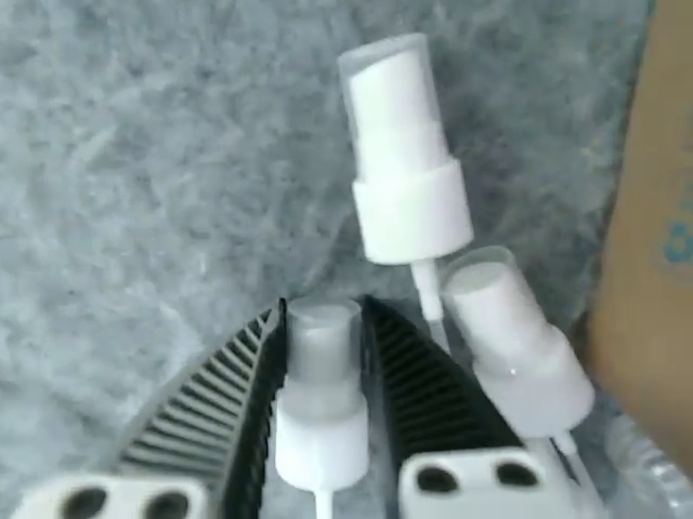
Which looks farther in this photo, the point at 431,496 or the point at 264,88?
the point at 264,88

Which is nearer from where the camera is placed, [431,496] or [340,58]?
[431,496]

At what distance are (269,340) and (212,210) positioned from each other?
0.032m

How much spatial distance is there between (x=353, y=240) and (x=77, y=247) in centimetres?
6.5

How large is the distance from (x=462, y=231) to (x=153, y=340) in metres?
0.080

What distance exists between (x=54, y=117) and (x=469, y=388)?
0.105 m

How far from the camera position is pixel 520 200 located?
0.371 ft

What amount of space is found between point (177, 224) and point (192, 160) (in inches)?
0.60

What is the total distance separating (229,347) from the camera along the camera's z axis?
0.359 feet

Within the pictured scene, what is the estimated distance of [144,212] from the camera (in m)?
0.113

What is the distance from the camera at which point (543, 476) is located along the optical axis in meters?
0.074

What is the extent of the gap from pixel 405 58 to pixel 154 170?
0.196ft

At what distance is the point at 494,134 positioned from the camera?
0.109 metres

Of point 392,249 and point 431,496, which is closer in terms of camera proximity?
point 431,496

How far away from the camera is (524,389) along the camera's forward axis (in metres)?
0.110

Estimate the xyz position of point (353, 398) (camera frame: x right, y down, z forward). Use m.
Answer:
(0.002, 0.034, 0.123)

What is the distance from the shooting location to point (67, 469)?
0.134 meters

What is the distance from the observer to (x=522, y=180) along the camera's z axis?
0.112 metres

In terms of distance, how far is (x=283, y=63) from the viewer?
0.339ft

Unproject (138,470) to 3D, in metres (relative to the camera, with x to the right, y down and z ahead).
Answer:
(-0.033, 0.033, 0.079)

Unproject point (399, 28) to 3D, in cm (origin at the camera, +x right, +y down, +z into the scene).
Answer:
(1.1, -4.9, 10.1)
